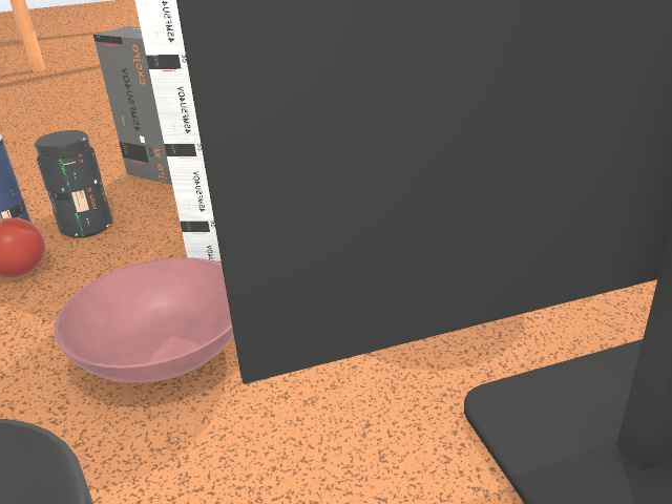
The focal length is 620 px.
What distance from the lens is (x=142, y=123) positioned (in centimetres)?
86.1

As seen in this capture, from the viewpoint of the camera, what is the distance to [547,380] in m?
0.490

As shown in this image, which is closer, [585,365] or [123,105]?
[585,365]

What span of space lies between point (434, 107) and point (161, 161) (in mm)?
679

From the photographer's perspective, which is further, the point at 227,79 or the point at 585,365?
the point at 585,365

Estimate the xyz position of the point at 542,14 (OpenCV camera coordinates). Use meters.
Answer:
(0.087, -0.101, 0.259)

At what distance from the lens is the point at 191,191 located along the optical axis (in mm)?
657

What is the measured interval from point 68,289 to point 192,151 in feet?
0.651

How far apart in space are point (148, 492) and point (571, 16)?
15.41 inches

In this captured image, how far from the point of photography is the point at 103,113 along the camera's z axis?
119.8 cm

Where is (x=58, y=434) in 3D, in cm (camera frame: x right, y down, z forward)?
(-21.3, 14.0, 48.6)

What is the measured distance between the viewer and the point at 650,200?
0.330 meters

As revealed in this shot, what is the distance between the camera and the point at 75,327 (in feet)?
1.816

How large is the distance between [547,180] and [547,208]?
1.6 centimetres

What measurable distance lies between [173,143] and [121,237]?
0.185m

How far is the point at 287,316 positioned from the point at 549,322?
355 millimetres

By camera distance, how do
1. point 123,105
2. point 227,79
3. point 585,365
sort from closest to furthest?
1. point 227,79
2. point 585,365
3. point 123,105

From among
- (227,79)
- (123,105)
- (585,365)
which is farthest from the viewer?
(123,105)

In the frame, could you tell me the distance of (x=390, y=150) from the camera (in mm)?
269

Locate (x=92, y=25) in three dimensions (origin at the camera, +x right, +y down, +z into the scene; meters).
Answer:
(-0.780, -0.727, 2.029)

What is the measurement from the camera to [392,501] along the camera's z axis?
0.414 metres

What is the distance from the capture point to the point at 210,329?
582 millimetres
